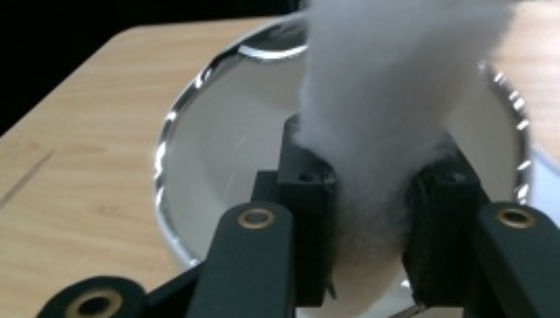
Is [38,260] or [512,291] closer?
[512,291]

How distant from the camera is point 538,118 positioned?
25.8 centimetres

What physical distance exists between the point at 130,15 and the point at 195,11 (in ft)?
0.651

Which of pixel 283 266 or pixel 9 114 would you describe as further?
pixel 9 114

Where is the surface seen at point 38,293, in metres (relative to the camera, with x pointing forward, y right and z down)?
(0.276, -0.135, 0.075)

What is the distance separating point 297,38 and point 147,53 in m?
0.341

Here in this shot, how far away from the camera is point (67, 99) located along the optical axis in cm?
44.2

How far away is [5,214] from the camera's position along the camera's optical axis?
1.116ft

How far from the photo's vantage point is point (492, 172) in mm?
137

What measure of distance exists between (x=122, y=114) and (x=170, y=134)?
0.246 meters

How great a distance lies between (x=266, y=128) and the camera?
0.186 m

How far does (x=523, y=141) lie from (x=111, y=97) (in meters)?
0.375

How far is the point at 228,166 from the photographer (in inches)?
7.31

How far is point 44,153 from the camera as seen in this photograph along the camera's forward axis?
0.383 m

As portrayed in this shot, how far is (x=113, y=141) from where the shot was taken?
14.54 inches

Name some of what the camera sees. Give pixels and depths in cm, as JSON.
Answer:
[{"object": "white bowl", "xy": [226, 145], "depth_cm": 18.4}]

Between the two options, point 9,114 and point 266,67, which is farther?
point 9,114

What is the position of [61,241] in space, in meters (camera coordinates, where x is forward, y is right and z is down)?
(0.302, -0.135, 0.051)
